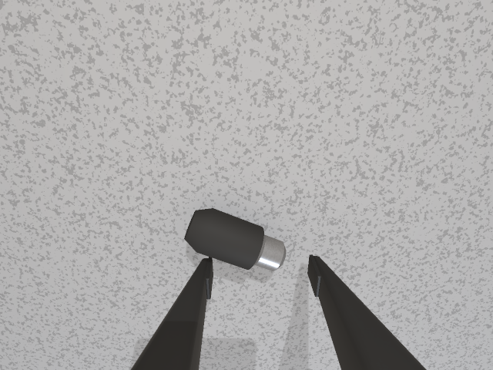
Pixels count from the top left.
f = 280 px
Centering the claw on the plug near [233, 240] means moving it 1 centimetre to the left and 2 centimetres up.
Centering the claw on the point at [397, 283] means moving it 8 centimetres to the right and 2 centimetres down.
Centering the claw on the point at [397, 120] means moving it 6 centimetres to the right and 7 centimetres up.
Centering the claw on the point at [290, 321] means moving it 2 centimetres to the right and 5 centimetres down.
The gripper's remaining advance to be level with the point at [290, 321] is 1 centimetre.
The fingertips would come level with the point at [397, 283] after a forward move of 1 centimetre.
